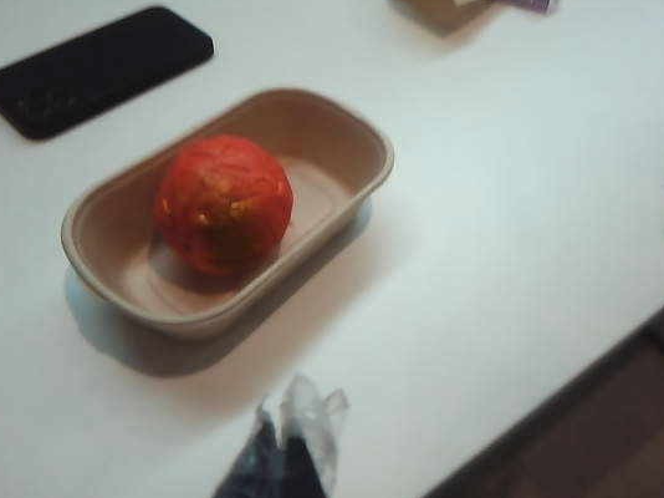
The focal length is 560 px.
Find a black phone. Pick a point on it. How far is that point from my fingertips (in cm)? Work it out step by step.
Where the fingertips would meet: at (277, 444), depth: about 9.5 cm
Black phone: at (55, 89), depth: about 41.5 cm
Ahead = object depth - fingertip depth = 41.5 - 9.5 = 32.0 cm
Right of the fingertips: about -19.4 cm
Down from the fingertips: about -13.2 cm
Straight-line distance = sqrt(ahead^2 + right^2 + down^2) = sqrt(32.0^2 + (-19.4)^2 + (-13.2)^2) = 39.7 cm
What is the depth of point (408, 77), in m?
0.47
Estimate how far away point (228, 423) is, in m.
0.27
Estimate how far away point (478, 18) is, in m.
0.53
